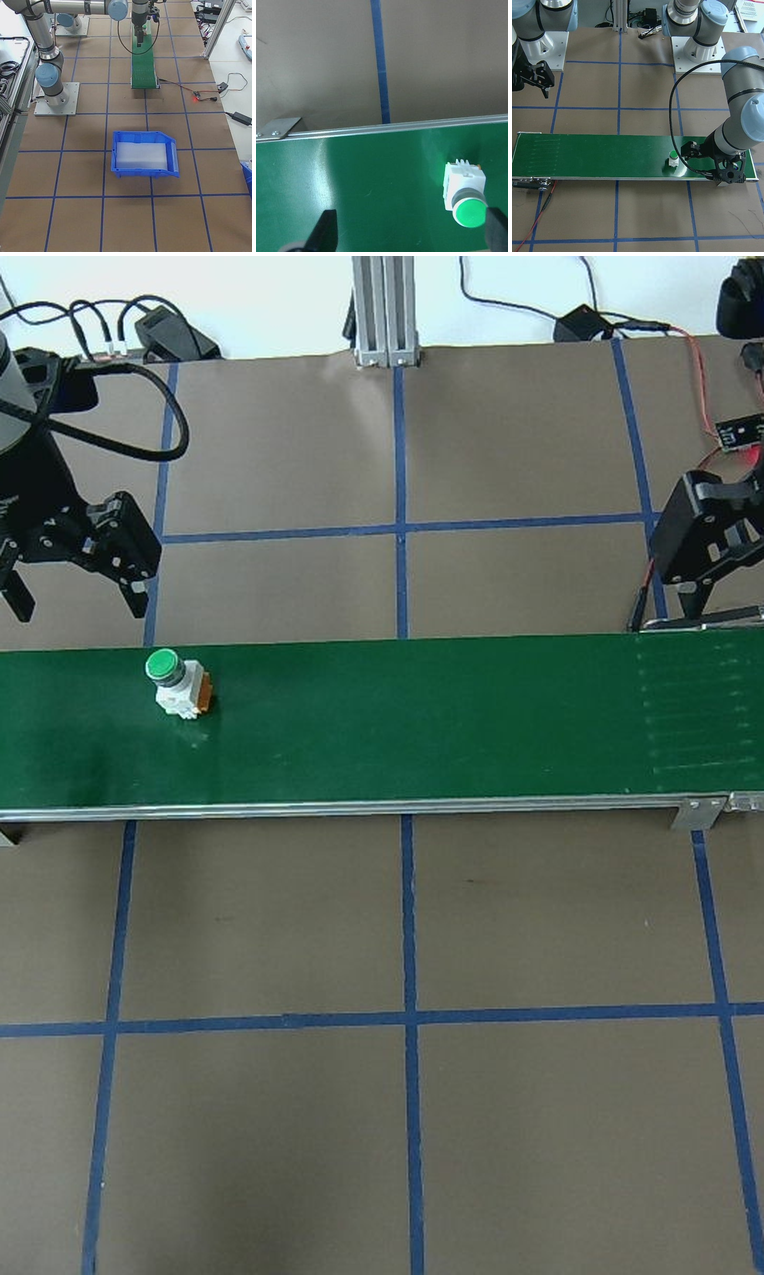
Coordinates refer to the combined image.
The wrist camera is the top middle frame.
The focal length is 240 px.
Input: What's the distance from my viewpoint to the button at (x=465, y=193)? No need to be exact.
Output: 0.21 m
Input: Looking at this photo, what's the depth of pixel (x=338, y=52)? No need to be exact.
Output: 0.27 m
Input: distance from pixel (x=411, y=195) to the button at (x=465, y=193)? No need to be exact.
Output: 0.06 m
